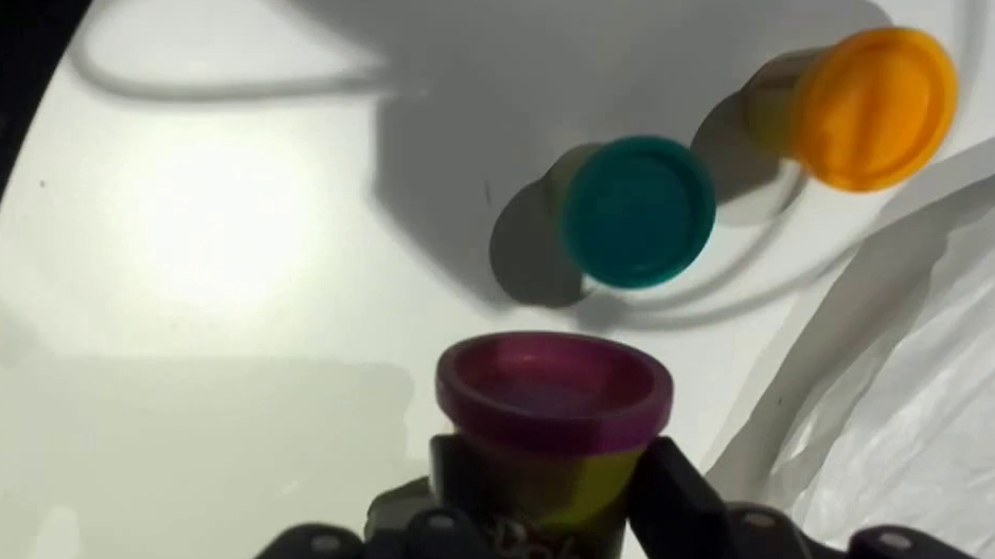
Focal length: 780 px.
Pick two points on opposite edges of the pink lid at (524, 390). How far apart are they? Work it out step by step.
Physical span ≈ 4.7 cm
Opposite edges: (436, 384), (671, 402)
Apparent span = √((671 − 436)² + (402 − 384)²) = 236 px
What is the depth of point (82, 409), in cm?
32.4
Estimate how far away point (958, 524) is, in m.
0.38
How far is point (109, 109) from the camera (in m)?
0.28
